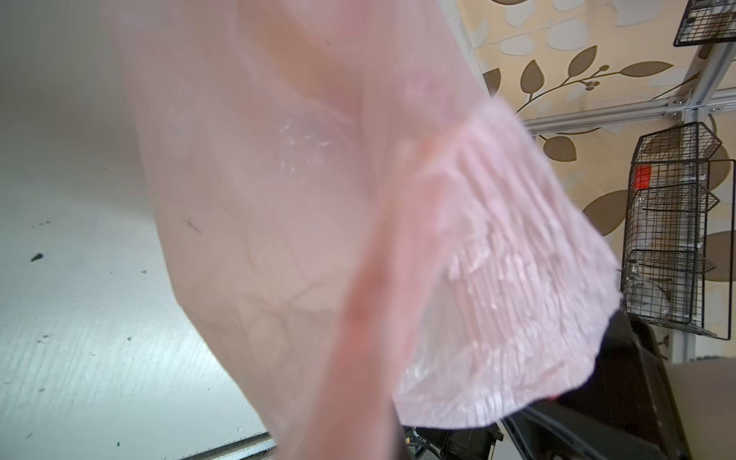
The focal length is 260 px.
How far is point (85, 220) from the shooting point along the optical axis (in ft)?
0.52

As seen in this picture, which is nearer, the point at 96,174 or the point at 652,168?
the point at 96,174

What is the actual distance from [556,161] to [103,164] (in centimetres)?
95.5

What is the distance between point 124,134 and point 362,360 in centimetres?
20.4

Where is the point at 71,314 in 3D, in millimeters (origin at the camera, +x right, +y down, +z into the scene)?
(-182, 49, 157)

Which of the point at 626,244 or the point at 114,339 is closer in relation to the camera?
the point at 114,339

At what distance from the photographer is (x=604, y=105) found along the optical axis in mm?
681

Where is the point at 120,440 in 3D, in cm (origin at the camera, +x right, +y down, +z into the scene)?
(-17.4, 13.9, 17.9)

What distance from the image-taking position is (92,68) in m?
0.15

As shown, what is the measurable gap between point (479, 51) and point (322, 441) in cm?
77.5

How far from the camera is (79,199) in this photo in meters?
0.15

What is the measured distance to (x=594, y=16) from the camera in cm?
49.8

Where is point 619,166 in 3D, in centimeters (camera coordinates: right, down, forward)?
(65.8, -15.4, 66.5)

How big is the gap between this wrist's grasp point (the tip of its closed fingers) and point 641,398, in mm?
135

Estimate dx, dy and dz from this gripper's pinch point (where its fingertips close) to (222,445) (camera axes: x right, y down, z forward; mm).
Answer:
(-132, 133, 138)

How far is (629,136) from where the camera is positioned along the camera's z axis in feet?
2.19

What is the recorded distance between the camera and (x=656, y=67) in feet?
1.81

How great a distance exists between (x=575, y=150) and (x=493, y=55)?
0.36 metres

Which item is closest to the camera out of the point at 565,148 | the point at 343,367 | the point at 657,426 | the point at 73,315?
the point at 343,367

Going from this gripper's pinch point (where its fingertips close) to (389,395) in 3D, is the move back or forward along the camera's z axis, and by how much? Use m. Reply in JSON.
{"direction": "back", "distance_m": 0.019}

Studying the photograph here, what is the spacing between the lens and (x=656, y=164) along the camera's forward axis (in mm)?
545

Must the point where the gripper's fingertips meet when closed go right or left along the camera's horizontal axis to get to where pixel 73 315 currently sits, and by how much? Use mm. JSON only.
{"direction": "left", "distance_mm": 181}

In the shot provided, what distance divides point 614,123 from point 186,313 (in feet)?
3.30

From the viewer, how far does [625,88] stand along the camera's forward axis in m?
0.62

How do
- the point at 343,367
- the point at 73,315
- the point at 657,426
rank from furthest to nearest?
the point at 73,315, the point at 657,426, the point at 343,367

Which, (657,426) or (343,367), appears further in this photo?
(657,426)

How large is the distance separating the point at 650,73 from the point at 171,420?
3.240 ft
